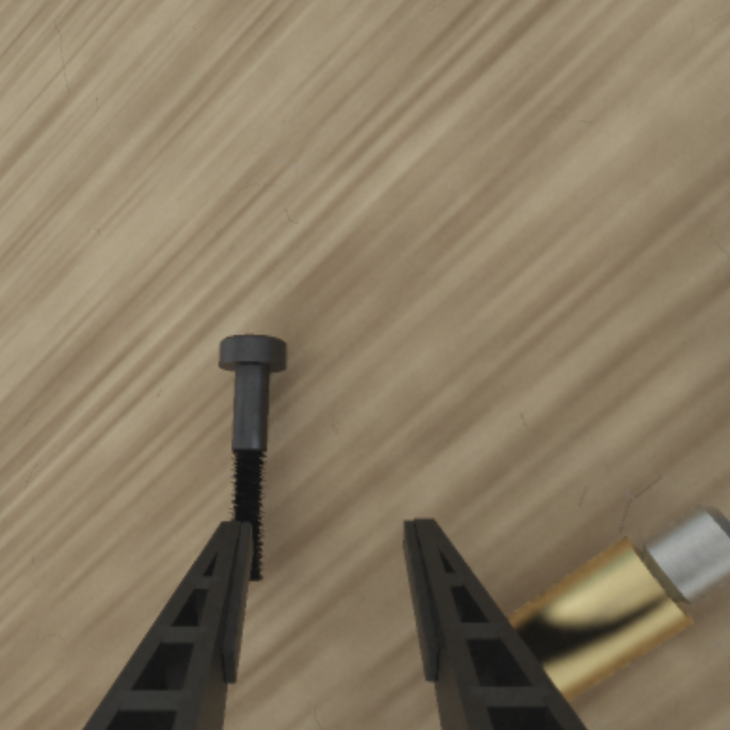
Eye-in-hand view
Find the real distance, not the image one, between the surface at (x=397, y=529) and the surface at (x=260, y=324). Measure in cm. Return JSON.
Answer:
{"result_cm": 5.7}
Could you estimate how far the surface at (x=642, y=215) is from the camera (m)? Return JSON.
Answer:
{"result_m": 0.138}
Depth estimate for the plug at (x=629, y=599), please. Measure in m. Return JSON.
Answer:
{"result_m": 0.115}
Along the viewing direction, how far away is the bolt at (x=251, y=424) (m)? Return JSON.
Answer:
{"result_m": 0.151}
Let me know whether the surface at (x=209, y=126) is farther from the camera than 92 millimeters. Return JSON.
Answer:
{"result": true}
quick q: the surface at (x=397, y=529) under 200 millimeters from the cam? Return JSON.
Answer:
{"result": true}
